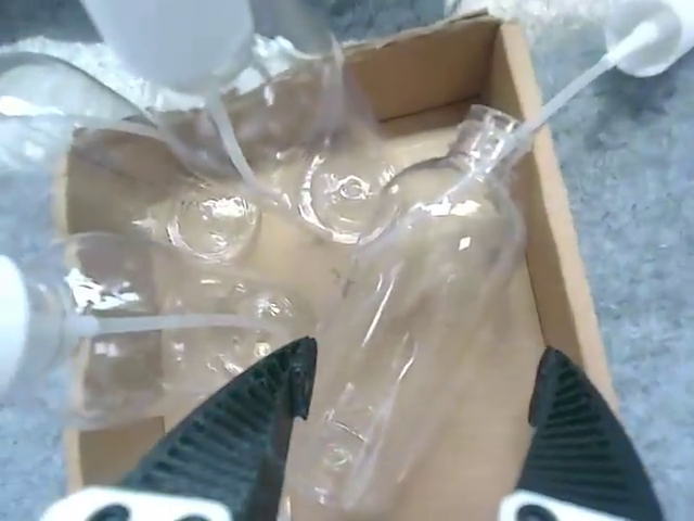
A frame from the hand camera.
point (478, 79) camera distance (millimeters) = 159
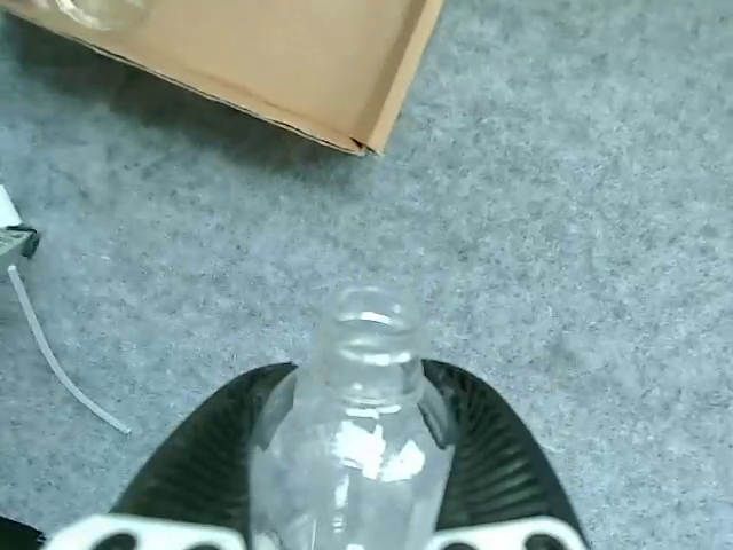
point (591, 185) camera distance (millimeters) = 225
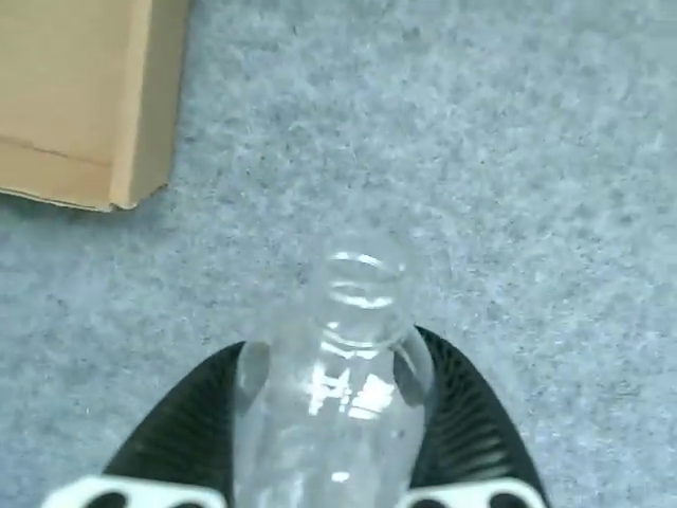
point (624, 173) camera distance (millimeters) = 179
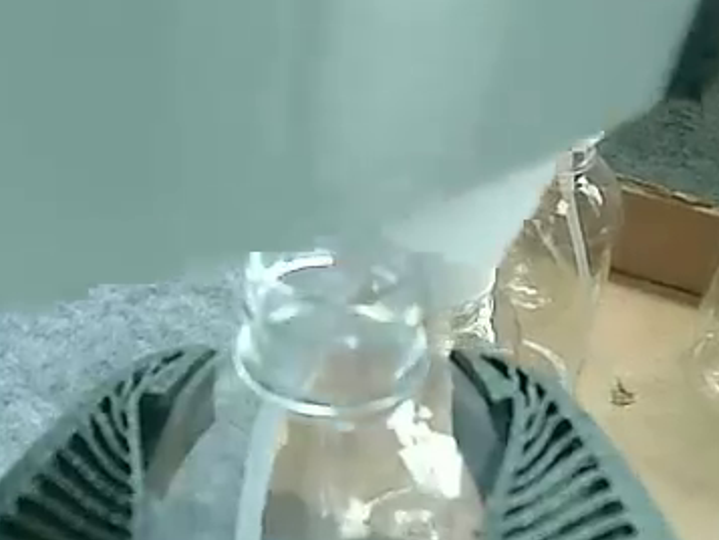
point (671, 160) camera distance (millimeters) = 397
